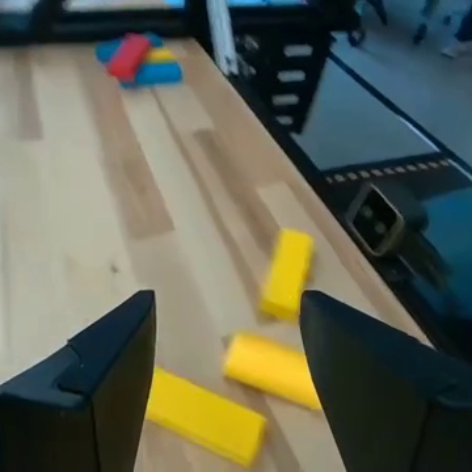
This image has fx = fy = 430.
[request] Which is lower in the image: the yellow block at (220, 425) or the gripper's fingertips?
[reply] The yellow block at (220, 425).
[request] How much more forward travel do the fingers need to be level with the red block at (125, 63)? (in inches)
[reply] 17 inches.
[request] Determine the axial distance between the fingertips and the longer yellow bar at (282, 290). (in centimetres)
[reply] 17 centimetres.
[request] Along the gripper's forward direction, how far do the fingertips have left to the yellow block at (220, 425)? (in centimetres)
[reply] 8 centimetres.
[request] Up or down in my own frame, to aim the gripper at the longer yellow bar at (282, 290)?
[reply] Down.
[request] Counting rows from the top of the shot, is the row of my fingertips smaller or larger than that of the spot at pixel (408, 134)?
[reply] Larger.
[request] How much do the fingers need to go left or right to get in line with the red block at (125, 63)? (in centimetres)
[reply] Left 8 centimetres.
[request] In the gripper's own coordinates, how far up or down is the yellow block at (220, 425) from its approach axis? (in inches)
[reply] Down 5 inches.
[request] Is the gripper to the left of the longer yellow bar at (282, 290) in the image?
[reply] Yes.
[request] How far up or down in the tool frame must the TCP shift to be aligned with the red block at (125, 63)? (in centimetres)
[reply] Up 8 centimetres.
